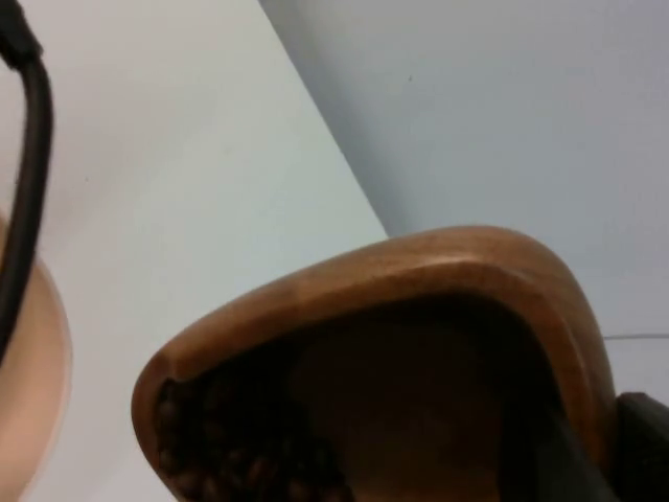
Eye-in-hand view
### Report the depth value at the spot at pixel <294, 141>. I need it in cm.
I'd say 53.1 centimetres.

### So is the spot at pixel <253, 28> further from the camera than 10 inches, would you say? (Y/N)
Y.

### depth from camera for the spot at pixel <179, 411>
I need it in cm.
It's 11.2 centimetres away.

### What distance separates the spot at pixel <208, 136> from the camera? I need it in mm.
466 millimetres.

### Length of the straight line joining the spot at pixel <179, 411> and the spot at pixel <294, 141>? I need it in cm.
Just about 43.9 centimetres.

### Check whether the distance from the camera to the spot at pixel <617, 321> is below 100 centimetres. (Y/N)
Y.

